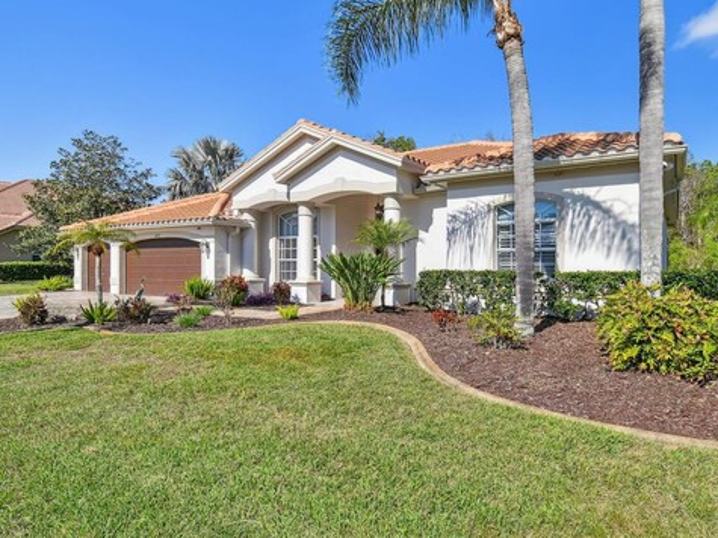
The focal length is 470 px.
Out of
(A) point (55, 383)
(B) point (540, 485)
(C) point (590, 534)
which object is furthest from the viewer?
(A) point (55, 383)

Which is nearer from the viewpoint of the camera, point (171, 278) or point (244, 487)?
point (244, 487)

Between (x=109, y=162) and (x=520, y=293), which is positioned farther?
(x=109, y=162)

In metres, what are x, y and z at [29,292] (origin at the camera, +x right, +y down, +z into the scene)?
(-17.18, 1.21, 25.35)

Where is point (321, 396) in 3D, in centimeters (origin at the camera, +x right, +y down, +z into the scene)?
(-50, 171, 635)

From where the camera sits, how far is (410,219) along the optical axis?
49.9 ft

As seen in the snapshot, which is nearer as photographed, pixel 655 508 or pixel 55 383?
pixel 655 508

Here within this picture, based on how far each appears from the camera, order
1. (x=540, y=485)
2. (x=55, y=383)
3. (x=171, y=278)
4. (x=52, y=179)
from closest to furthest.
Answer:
(x=540, y=485) < (x=55, y=383) < (x=171, y=278) < (x=52, y=179)

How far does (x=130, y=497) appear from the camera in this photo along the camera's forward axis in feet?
12.6

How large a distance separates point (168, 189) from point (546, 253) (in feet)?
114

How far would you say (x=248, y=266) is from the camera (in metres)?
19.8

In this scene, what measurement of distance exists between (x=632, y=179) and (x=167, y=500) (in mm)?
11553

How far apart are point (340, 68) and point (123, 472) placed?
10.4 m

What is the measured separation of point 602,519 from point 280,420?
11.3 ft

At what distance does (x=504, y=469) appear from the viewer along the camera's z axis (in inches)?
163

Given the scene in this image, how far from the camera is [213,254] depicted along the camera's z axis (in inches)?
770

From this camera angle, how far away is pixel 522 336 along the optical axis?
336 inches

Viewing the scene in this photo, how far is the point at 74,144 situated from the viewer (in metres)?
34.4

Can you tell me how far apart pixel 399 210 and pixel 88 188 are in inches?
1121

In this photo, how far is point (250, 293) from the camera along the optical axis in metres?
18.5

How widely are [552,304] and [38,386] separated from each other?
10268 millimetres

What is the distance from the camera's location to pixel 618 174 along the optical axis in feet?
36.6

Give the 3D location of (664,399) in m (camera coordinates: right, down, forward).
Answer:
(3.74, 1.60, 5.59)
